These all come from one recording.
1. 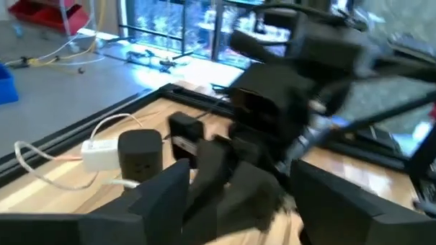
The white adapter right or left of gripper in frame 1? left
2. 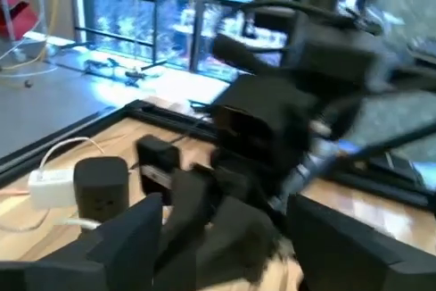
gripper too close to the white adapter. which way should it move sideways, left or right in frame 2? right
